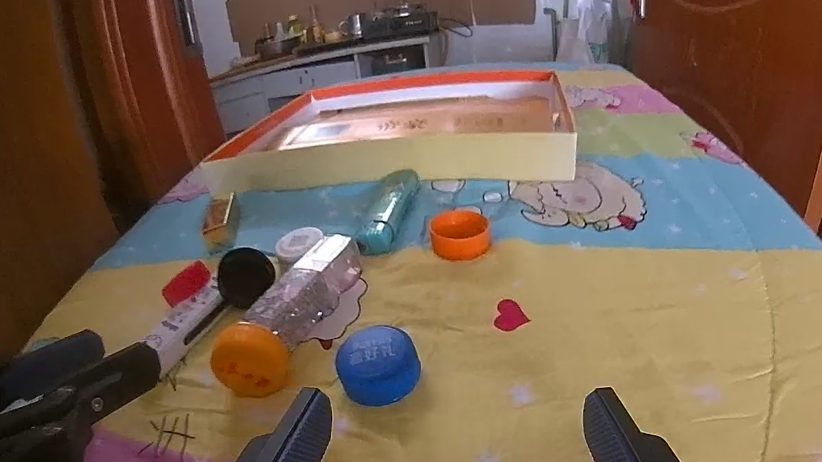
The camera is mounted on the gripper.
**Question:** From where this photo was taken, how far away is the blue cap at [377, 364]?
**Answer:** 14.0 centimetres or so.

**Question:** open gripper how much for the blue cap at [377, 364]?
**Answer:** It measures about 2.9 centimetres.

